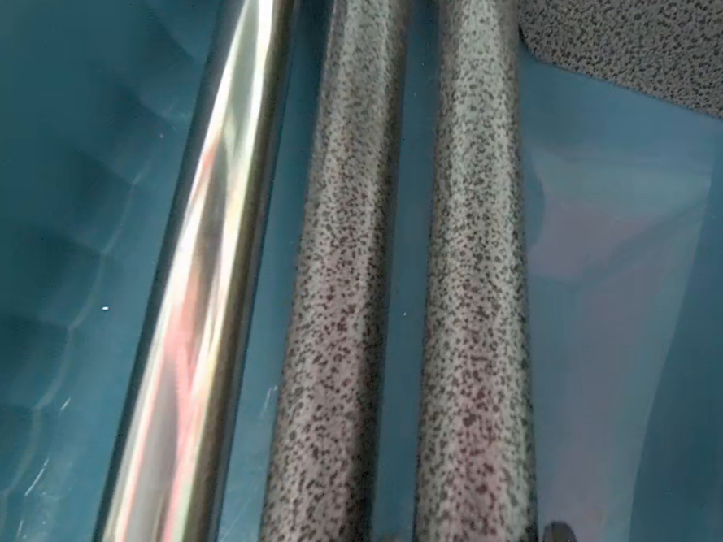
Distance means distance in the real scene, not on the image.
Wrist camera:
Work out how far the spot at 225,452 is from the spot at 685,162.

Around 6.9 in.

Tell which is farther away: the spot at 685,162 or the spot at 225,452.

The spot at 685,162.

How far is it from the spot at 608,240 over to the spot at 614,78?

Around 2.2 in.

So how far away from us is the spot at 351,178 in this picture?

Around 5.1 in.

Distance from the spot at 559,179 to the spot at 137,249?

Around 5.5 in.

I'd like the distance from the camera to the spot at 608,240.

Around 7.1 in.

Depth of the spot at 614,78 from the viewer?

Around 7.3 in.

